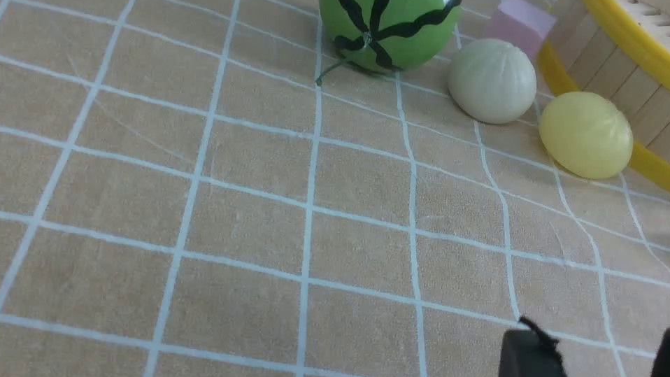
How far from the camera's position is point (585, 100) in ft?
1.182

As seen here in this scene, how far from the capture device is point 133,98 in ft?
0.887

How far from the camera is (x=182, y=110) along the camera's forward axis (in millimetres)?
276

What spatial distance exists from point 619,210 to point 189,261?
246 mm

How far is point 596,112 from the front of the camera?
1.160ft

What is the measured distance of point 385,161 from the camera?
30.2 centimetres

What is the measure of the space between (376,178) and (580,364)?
0.119 metres

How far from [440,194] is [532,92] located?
10.7 centimetres

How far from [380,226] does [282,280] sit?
2.23 inches

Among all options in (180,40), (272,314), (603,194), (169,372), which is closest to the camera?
(169,372)

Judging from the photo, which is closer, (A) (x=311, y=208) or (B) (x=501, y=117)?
(A) (x=311, y=208)

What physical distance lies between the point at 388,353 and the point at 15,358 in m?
0.119

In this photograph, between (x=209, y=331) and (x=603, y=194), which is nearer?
(x=209, y=331)

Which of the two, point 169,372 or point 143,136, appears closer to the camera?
point 169,372

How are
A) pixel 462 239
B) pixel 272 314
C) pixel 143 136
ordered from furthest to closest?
pixel 462 239
pixel 143 136
pixel 272 314

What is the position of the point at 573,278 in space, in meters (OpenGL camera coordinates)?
(0.112, -0.042, -0.293)

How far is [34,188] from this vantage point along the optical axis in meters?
0.222

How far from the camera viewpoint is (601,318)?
28.1 cm

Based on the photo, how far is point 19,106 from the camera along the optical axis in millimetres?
245

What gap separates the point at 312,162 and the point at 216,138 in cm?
4.3

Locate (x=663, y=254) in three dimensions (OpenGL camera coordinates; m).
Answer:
(0.178, -0.036, -0.337)

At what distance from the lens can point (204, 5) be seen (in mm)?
337

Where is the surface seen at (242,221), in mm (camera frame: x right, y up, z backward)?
(-36, -13, -245)
